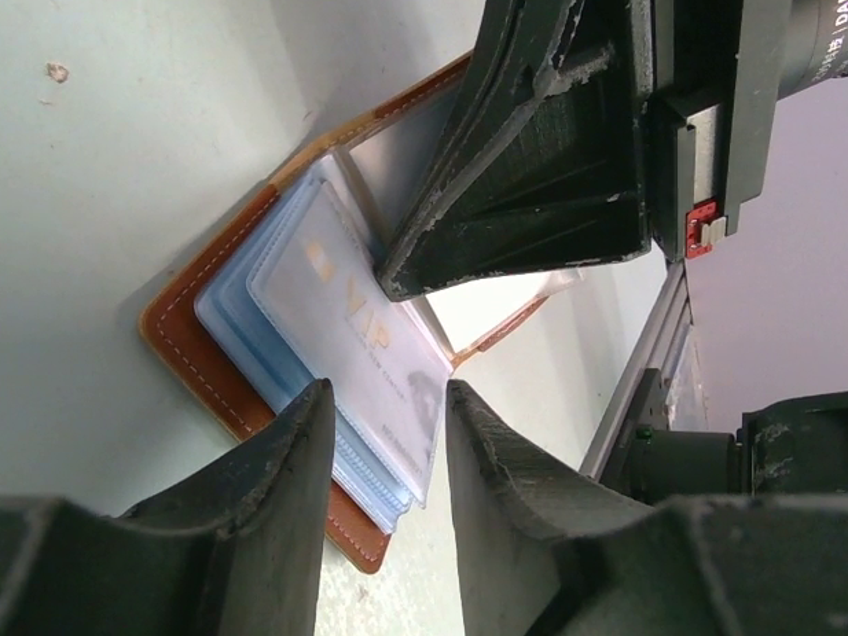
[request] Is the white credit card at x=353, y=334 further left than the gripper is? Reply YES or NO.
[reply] YES
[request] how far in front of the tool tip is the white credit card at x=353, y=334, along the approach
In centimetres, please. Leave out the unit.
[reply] 2.5
